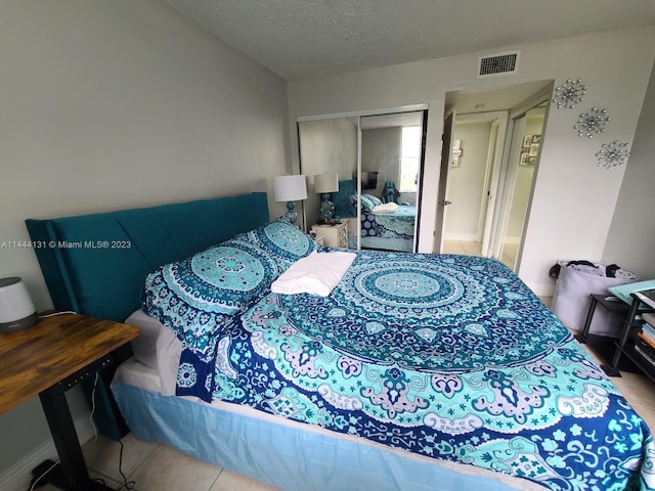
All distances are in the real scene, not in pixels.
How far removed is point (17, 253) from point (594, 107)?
4046 millimetres

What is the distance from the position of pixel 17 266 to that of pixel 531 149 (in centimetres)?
603

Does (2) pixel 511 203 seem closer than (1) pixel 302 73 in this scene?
No

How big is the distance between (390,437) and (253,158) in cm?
246

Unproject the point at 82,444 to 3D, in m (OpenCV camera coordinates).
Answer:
(-1.32, 1.07, 1.42)

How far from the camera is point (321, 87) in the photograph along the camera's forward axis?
3.04m

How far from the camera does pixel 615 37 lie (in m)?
2.15

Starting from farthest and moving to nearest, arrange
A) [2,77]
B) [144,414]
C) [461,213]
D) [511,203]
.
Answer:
[461,213]
[511,203]
[144,414]
[2,77]

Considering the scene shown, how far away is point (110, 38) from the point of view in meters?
1.41

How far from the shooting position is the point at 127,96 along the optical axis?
150 cm

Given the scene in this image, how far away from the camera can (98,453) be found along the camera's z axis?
54.6 inches

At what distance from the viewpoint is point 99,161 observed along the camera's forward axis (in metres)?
1.38

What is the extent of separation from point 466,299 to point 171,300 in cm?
152

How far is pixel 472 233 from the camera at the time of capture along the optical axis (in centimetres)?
498

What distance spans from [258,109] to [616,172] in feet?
11.1

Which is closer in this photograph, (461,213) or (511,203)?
(511,203)

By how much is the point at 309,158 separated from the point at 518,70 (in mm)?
2253

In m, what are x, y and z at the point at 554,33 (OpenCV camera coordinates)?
(1.85, -1.74, 2.16)

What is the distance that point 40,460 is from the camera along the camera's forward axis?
1.26m

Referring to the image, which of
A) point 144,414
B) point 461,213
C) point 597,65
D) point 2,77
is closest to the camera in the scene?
point 2,77

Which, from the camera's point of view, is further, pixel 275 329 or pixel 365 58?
pixel 365 58

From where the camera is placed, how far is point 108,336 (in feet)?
3.30

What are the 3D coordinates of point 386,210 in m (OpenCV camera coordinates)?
(0.77, -0.46, 3.47)
